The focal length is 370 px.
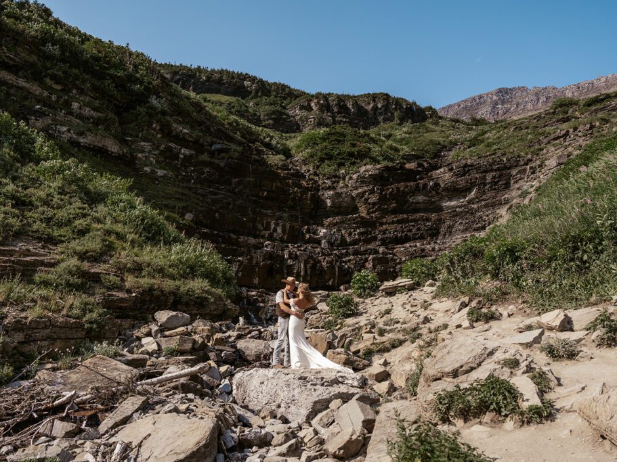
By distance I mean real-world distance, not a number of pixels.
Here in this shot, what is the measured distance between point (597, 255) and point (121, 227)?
12099 mm

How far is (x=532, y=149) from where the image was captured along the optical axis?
78.1 ft

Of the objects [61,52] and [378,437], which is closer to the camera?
[378,437]

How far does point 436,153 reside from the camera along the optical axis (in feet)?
99.7

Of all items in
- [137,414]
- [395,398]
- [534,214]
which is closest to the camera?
[137,414]

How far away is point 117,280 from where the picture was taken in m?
8.62

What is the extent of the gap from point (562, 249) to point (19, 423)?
985 cm

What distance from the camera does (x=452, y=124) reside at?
44851 mm

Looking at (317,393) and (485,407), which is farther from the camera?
(317,393)

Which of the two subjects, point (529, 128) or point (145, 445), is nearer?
point (145, 445)

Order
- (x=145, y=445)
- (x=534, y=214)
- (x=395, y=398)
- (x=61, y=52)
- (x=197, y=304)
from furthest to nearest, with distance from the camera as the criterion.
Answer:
1. (x=61, y=52)
2. (x=534, y=214)
3. (x=197, y=304)
4. (x=395, y=398)
5. (x=145, y=445)

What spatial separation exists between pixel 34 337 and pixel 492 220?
67.2 feet

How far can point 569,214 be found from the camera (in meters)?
8.82

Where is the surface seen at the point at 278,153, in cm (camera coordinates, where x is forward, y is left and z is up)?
(2900, 244, 619)

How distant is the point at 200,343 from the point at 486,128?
114ft

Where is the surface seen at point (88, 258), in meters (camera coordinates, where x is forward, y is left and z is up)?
(9.08, 5.52, -0.68)

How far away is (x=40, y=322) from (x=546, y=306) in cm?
925

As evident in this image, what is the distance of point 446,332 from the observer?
774 centimetres

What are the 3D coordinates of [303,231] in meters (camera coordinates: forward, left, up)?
(20.73, 0.28, 0.00)

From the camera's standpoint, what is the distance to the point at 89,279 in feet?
27.4

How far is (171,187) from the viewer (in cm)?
1831

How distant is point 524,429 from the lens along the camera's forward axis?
3.86 m

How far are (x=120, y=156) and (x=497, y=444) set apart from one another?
18996 millimetres
